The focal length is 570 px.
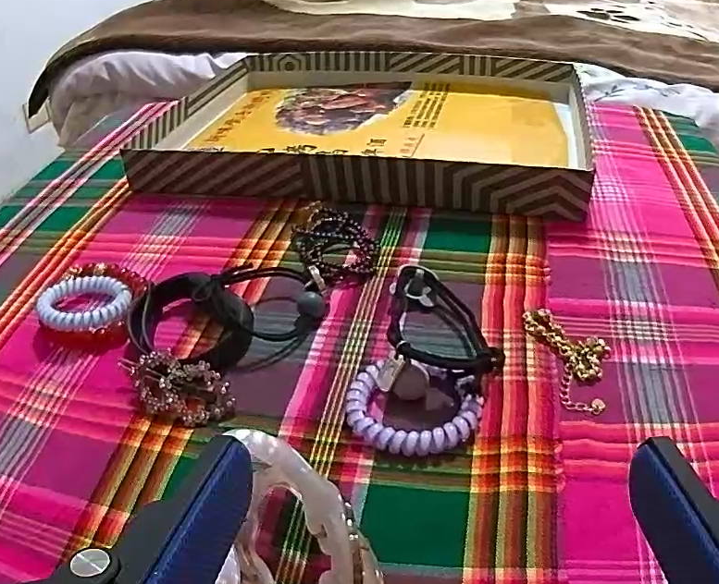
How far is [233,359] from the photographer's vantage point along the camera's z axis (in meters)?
0.25

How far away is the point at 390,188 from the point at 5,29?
1.56 metres

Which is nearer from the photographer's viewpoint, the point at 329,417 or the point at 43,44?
the point at 329,417

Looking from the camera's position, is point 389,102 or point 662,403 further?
point 389,102

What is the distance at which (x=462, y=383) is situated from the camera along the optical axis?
0.730ft

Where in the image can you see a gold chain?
(569,353)

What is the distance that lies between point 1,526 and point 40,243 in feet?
0.75

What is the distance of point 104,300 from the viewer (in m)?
0.30

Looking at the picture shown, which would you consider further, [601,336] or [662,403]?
[601,336]

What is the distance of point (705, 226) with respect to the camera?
1.030 ft

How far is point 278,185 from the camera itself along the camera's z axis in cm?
36.4

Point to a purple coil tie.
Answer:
(413,415)

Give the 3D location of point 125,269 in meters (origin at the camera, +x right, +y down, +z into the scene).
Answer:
(-0.137, -0.013, 0.313)

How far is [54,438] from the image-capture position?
0.23 meters

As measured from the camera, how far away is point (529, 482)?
192 millimetres

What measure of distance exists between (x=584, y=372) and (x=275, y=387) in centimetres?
13.3

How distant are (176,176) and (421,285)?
20.6 centimetres

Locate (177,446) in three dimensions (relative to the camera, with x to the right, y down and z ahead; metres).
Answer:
(-0.076, 0.063, 0.220)

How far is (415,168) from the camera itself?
0.33 m
